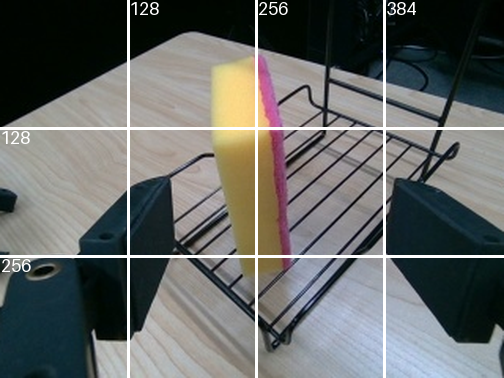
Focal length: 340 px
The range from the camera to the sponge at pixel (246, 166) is 5.7 inches.
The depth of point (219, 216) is 11.8 inches.
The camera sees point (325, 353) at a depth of 8.3 inches.
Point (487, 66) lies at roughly 62.7 inches from the camera.
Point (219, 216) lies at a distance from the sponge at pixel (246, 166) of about 6.2 inches.
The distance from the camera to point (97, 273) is 2.7 inches.
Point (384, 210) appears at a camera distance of 11.0 inches.
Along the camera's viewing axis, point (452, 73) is 62.7 inches out.
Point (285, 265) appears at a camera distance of 8.2 inches.
